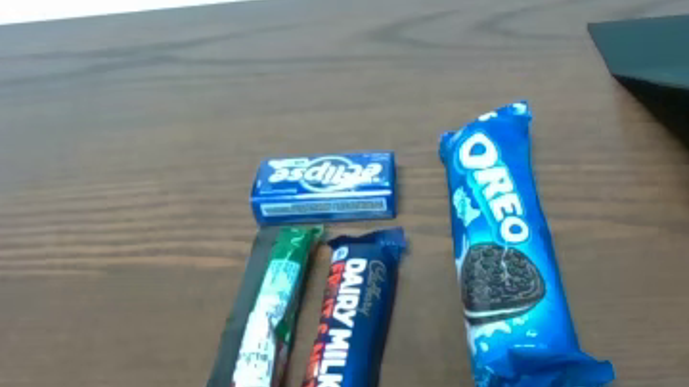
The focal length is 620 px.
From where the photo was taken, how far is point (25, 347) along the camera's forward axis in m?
0.317

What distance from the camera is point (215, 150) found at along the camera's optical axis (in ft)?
1.393

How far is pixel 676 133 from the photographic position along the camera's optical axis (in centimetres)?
36.1

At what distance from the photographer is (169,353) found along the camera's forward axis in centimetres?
29.8

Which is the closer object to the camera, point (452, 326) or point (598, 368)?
point (598, 368)

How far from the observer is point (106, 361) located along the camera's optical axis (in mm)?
302

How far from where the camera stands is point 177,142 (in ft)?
1.437

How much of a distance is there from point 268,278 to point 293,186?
6.7 centimetres

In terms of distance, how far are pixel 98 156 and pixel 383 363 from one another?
0.265 m

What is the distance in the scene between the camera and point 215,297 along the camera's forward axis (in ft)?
1.052

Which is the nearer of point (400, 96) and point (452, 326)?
point (452, 326)

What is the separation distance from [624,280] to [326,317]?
0.469 feet

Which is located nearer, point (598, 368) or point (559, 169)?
point (598, 368)

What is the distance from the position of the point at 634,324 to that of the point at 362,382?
12.5 cm

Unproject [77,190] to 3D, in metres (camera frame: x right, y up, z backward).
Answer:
(-0.166, 0.001, -0.414)

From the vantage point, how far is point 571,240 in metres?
0.309

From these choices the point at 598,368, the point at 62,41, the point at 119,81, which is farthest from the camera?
the point at 62,41

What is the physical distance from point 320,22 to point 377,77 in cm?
11.9

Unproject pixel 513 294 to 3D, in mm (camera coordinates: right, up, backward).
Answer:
(66, -39, -235)

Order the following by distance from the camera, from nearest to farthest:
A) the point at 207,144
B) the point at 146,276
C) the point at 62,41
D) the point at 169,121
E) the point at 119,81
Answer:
1. the point at 146,276
2. the point at 207,144
3. the point at 169,121
4. the point at 119,81
5. the point at 62,41

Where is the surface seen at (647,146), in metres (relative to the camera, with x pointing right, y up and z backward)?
(0.182, 0.029, -0.356)

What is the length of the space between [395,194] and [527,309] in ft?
0.470

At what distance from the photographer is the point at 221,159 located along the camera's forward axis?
0.414 m
